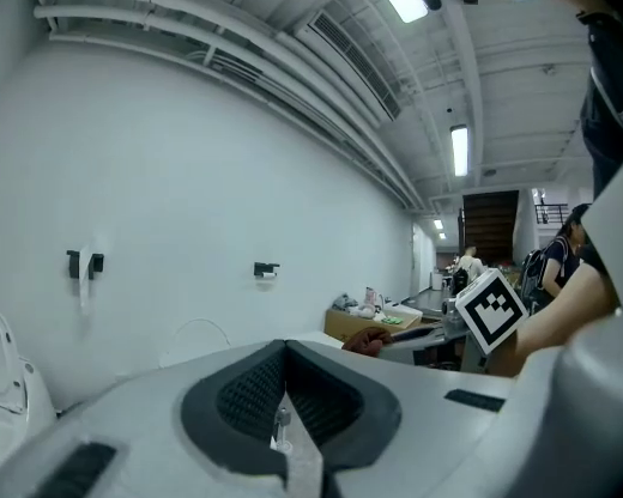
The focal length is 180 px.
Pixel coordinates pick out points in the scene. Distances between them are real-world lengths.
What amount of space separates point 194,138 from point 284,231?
98.2cm

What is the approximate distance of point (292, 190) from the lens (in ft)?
5.190

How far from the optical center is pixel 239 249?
3.934 feet

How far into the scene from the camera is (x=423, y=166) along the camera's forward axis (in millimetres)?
2906

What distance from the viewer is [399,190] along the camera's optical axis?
3321 mm

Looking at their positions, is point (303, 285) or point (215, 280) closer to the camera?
point (215, 280)

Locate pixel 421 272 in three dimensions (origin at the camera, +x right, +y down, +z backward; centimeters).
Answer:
(341.5, 70.2, -530.0)

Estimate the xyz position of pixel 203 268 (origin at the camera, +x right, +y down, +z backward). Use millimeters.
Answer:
(-678, 125, -1009)

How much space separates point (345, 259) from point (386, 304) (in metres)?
1.326

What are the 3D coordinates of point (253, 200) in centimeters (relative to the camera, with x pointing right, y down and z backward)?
(-43.0, -36.9, -128.8)

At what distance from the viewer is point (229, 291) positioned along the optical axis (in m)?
1.136

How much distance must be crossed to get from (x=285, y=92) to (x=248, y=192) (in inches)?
40.33

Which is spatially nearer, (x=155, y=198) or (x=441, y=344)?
(x=441, y=344)

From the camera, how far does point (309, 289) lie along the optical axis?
5.623 ft

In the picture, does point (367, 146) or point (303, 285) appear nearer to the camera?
point (303, 285)

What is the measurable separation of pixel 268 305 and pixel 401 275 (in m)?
3.483

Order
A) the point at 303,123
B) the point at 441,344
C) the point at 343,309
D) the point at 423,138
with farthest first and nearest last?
the point at 423,138
the point at 343,309
the point at 303,123
the point at 441,344

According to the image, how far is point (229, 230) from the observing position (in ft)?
3.760

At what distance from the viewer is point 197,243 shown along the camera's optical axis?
98.4 centimetres

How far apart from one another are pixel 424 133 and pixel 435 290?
580.9 cm

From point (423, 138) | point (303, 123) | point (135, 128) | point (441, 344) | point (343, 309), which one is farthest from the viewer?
point (423, 138)

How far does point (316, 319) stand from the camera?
1.793 m

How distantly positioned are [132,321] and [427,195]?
16.412 feet
